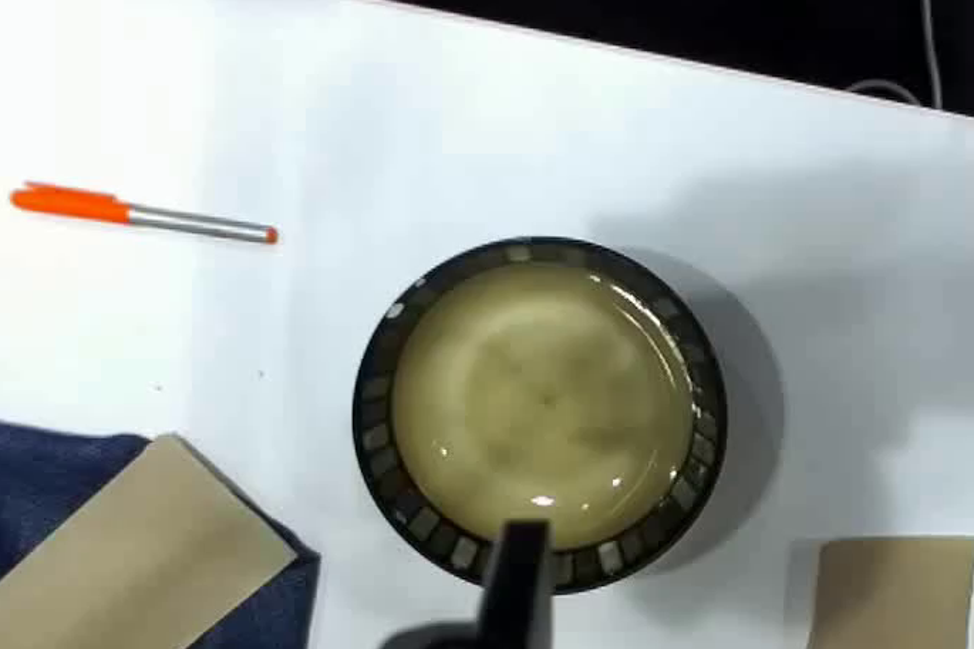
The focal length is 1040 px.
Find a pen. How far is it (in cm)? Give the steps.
Position in the image: (46, 198)
Opposite edges: (12, 193), (276, 231)
Size in the image = √((276 - 12)² + (231 - 193)²) = 267 px
Actual size ≈ 13.8 cm
Distance = focal length · actual size / size in the image = 1040 · 13.8 / 267 = 53.8 cm
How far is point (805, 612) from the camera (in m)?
0.677
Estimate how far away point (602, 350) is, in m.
0.602
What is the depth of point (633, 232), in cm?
58.1
